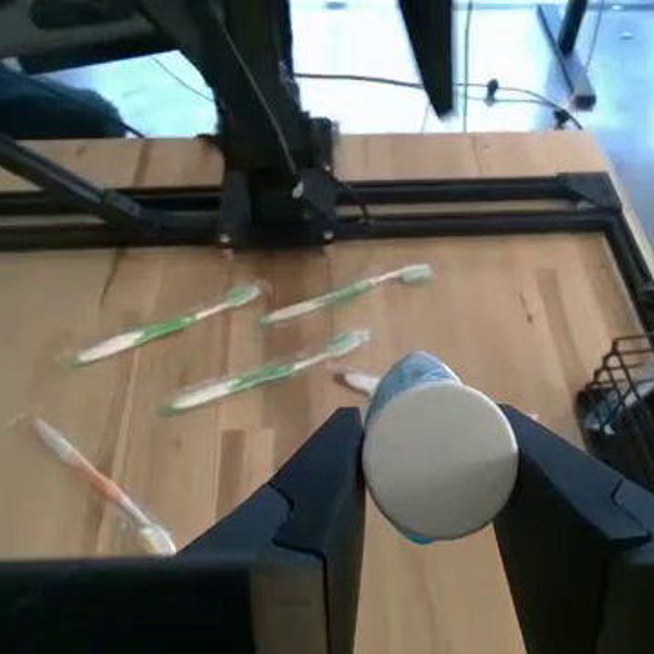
Which side should I shove the white cap near (440, 455) from, left or right, so it slides out of the frame across the closer side edge?
(a) left (b) right
a
In a left-right mirrored copy of this photo, which side shows the white cap near (440, 455), right or left?
(a) right (b) left
b
